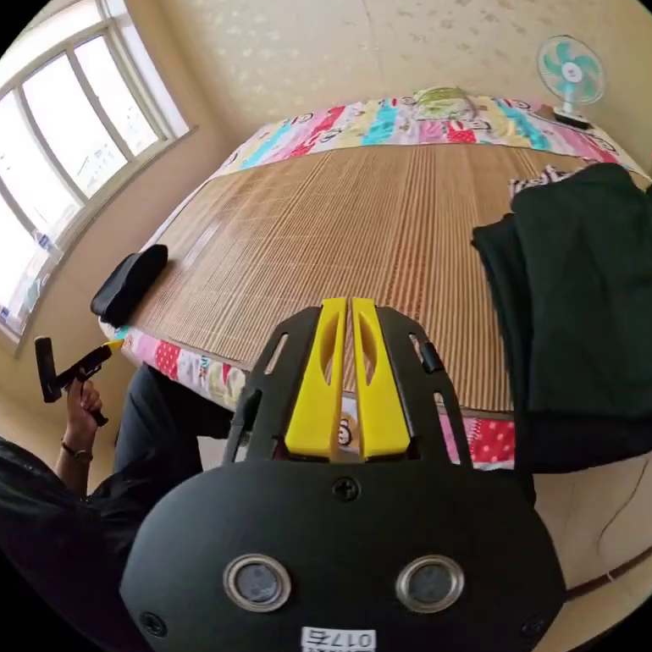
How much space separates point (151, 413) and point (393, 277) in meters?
0.64

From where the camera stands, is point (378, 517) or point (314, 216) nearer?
point (378, 517)

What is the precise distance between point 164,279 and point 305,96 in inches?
57.89

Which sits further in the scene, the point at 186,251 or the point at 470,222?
the point at 186,251

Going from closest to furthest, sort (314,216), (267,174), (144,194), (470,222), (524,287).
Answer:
1. (524,287)
2. (470,222)
3. (314,216)
4. (267,174)
5. (144,194)

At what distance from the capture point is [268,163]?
3.007ft

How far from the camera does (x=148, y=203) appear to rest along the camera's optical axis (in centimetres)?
120.3

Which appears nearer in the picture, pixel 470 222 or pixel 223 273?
pixel 470 222

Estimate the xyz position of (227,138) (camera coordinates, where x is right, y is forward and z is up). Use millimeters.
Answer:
(-843, 1475, 1498)

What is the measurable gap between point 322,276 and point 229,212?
1.835 ft

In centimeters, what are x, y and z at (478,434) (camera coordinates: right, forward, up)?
(20.9, 27.2, -15.6)

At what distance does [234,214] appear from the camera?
2.493 ft

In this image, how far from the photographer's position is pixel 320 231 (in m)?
0.55

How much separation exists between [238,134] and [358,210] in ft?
5.64

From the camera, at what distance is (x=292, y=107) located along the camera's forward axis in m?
1.20

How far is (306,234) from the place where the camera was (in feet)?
1.85

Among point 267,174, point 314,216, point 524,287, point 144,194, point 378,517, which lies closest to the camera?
point 378,517

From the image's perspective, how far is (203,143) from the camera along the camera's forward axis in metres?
1.36

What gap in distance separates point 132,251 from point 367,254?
155.1 cm

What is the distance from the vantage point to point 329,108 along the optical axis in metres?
1.15

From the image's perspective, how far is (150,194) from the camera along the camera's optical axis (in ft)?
3.92

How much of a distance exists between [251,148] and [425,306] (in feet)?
4.69

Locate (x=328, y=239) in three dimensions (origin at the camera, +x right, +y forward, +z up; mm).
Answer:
(5, 533, 202)
